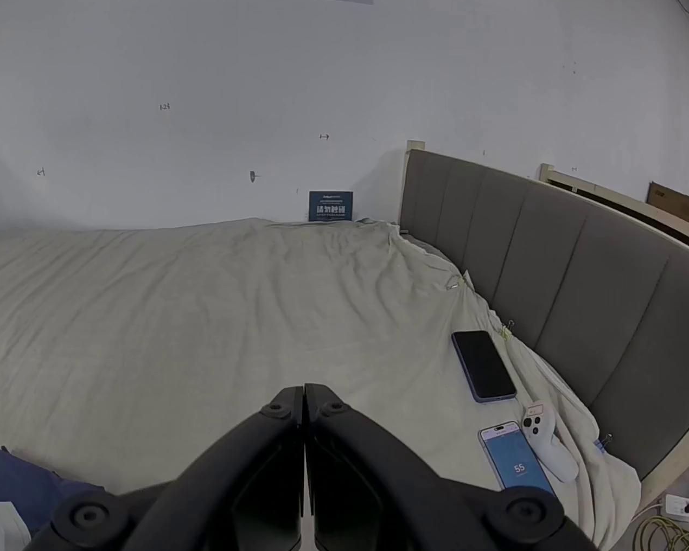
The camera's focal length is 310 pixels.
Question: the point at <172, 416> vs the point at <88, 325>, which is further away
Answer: the point at <88, 325>

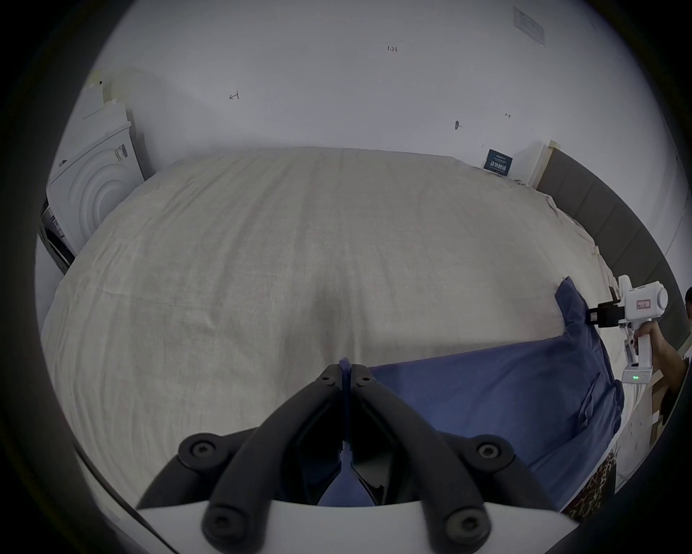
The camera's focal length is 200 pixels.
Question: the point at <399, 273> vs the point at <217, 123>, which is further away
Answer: the point at <217, 123>

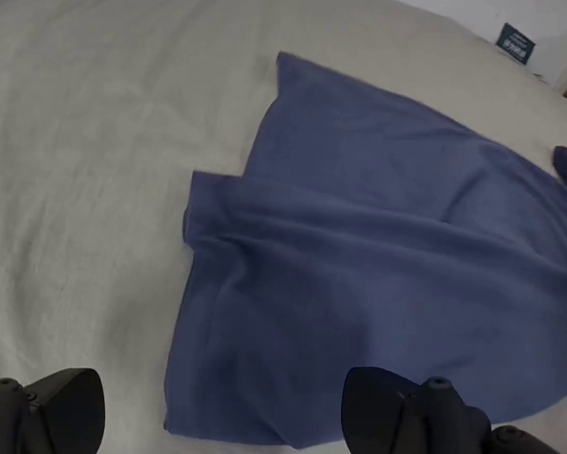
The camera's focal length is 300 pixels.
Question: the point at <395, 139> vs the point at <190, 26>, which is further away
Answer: the point at <190, 26>

